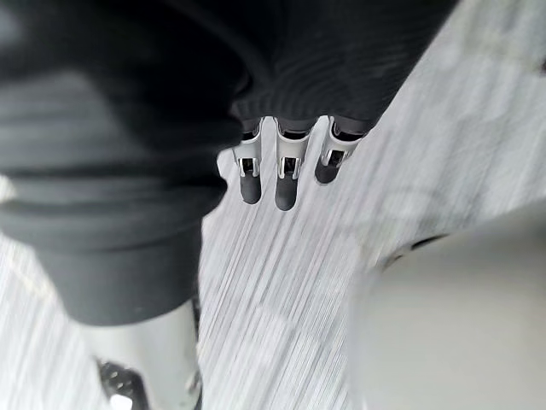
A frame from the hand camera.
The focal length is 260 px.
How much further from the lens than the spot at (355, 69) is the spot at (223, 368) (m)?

about 0.526 m

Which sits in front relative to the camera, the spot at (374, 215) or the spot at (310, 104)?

the spot at (310, 104)

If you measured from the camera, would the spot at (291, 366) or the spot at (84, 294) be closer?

the spot at (84, 294)

